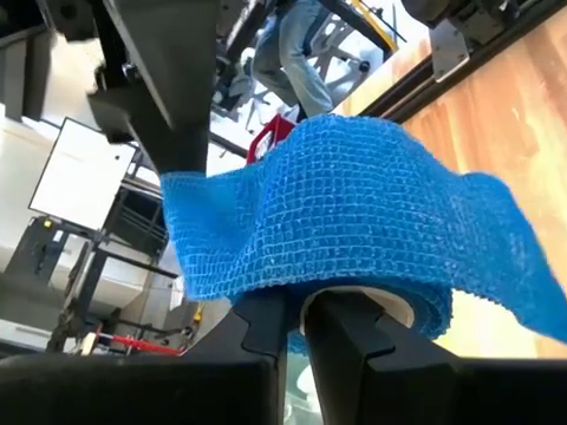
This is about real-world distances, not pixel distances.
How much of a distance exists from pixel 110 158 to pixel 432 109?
396.1cm

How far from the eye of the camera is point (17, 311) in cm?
344.4

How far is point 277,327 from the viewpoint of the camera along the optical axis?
6.7 cm

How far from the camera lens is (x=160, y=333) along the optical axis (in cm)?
348.3

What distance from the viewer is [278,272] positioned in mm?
87

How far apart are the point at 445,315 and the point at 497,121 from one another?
46.2 centimetres

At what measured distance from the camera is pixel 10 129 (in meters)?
3.662

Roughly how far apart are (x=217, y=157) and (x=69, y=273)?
5.399 feet

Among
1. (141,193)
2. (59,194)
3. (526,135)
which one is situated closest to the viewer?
(526,135)

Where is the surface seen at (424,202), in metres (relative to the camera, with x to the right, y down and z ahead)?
(0.035, -0.003, 0.099)

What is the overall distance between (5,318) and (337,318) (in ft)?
14.288

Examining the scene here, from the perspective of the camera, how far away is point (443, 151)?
1.776 ft

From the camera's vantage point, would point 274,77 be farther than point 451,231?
Yes

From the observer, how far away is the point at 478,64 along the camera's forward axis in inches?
21.36

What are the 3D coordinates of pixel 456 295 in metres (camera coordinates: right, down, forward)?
(0.189, 0.092, 0.432)

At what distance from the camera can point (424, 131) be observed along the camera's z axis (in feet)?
1.946

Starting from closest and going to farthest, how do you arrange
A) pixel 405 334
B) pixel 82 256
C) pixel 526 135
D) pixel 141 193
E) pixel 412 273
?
pixel 405 334 → pixel 412 273 → pixel 526 135 → pixel 82 256 → pixel 141 193

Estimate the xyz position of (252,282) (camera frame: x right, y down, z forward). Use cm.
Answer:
(-0.7, 1.6, 8.9)

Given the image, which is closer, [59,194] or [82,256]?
[82,256]

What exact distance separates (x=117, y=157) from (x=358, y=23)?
9.621ft

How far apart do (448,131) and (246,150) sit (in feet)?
8.909

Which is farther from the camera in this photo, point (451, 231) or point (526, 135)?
point (526, 135)

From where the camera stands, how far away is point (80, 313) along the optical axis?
116.57 inches
